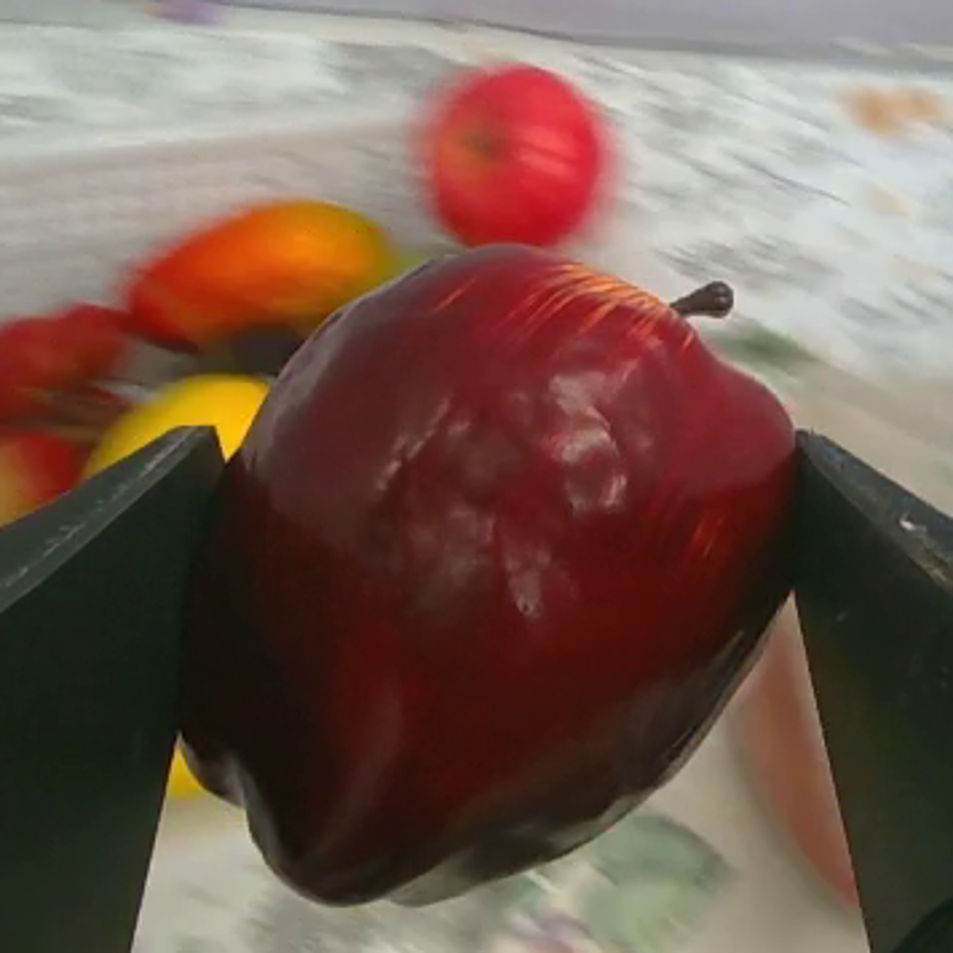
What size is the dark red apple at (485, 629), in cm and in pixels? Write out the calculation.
Real size ≈ 7.4 cm
Edges: (463, 886), (519, 248)
Apparent size = √((519 − 463)² + (886 − 248)²) = 640 px
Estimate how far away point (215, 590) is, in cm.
12.6
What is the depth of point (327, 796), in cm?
11.0
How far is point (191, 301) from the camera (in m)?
0.416
